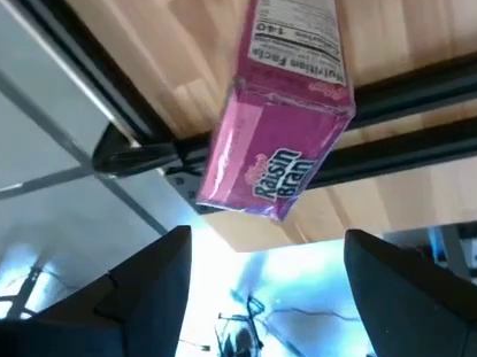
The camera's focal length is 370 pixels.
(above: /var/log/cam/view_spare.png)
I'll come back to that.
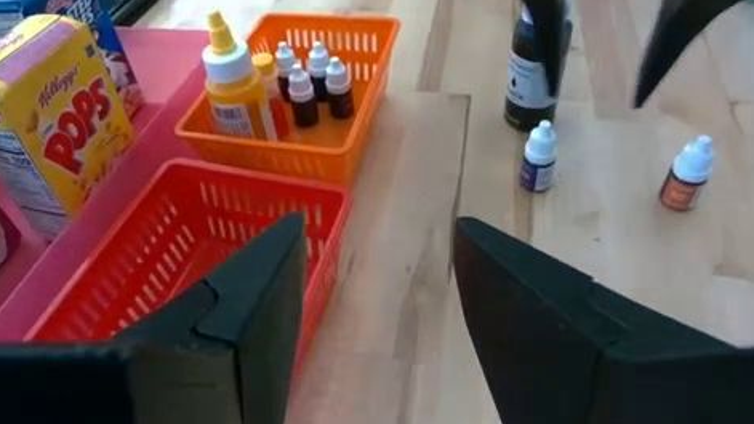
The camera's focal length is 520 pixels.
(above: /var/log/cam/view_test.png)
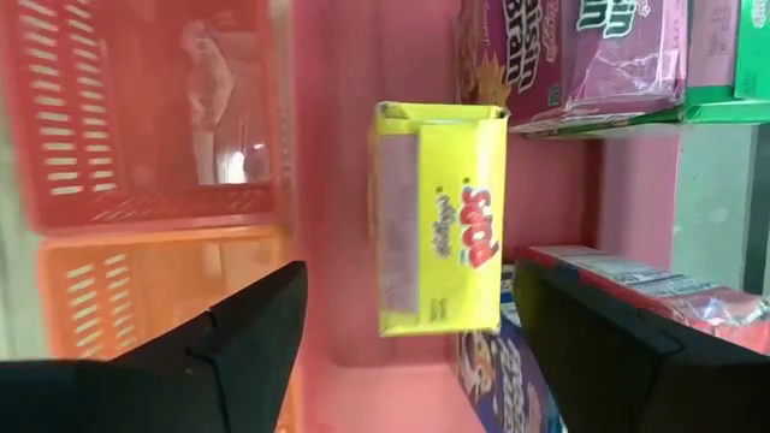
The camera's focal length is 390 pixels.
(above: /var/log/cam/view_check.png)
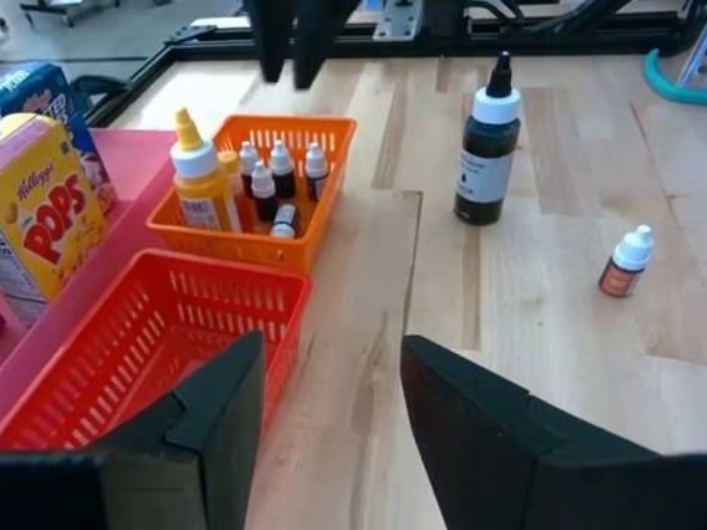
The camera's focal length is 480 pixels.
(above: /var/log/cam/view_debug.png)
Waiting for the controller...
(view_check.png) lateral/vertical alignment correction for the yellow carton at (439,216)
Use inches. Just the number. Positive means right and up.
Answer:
(0.2, 0.6)
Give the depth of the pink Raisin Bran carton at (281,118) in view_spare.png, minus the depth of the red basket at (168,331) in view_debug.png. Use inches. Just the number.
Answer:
-7.4
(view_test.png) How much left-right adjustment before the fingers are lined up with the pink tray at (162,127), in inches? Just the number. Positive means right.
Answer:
-4.5
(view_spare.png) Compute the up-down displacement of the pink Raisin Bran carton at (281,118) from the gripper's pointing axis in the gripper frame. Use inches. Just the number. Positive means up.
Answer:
1.3
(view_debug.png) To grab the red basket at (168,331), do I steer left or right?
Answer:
left
